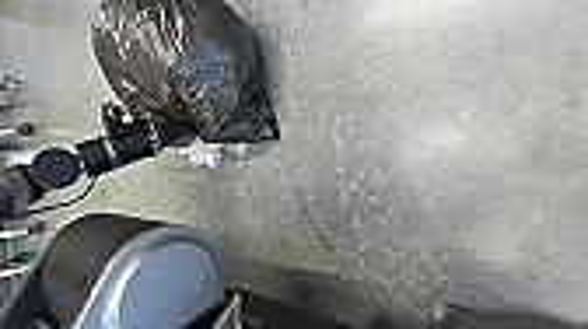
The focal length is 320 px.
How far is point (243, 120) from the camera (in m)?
0.521
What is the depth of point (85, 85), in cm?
107.8
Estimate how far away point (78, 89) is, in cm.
111.5
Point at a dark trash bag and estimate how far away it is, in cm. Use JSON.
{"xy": [176, 54], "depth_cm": 45.6}
